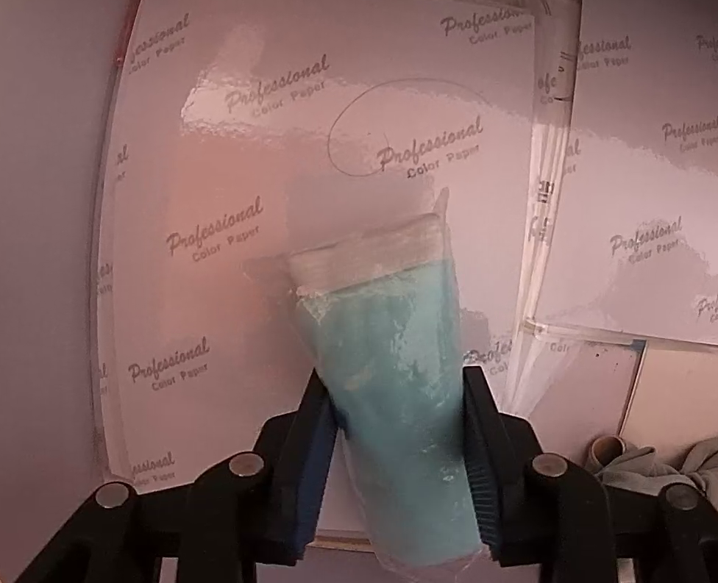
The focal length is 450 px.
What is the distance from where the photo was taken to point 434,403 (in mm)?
97

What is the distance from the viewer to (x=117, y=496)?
0.060 m

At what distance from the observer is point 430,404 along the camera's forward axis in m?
0.097

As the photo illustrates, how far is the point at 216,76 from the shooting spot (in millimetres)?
131

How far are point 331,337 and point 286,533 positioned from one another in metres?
0.044

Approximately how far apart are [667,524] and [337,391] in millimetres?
71

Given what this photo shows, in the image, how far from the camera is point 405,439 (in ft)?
0.325

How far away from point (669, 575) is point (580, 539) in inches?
0.60

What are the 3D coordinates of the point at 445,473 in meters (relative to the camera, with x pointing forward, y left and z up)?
(0.102, -0.020, -0.044)

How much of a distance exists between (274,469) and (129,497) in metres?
0.026

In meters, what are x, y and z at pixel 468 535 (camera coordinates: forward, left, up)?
(0.107, -0.028, -0.067)

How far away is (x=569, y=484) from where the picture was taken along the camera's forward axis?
0.060 metres

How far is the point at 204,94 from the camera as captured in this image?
0.132 m

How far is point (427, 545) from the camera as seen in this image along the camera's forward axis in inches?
4.20
